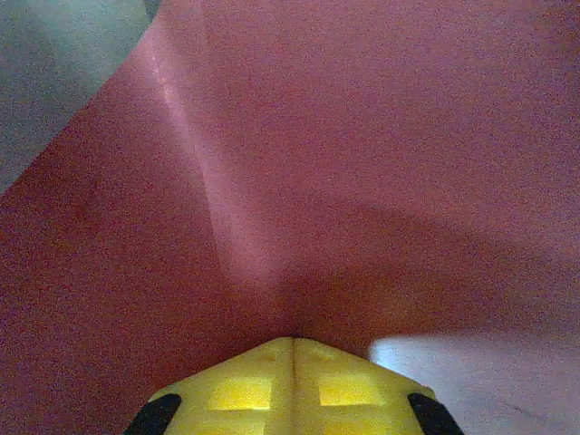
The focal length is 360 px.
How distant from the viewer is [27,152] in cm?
12.3

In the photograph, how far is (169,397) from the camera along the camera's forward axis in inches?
2.46

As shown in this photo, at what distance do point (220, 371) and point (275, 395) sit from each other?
0.047 ft

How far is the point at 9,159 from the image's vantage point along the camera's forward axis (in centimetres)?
13.4

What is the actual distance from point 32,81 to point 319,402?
0.11m

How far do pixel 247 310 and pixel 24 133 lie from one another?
0.09 m

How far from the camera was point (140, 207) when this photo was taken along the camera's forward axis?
0.354ft

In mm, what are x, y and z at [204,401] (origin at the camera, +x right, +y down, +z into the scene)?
(-15, 32, 62)

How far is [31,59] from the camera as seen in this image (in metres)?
0.09

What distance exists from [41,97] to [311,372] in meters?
0.10

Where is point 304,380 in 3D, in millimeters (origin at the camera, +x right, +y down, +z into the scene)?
(3, 31, 69)

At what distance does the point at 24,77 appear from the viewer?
0.313 ft

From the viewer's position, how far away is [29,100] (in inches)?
3.97

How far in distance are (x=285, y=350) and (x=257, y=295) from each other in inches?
1.03

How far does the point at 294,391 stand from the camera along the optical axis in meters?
0.07

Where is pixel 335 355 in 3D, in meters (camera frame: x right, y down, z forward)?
(0.010, 0.030, 0.078)

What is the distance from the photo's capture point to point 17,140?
12.1cm

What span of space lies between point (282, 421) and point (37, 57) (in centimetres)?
10.0
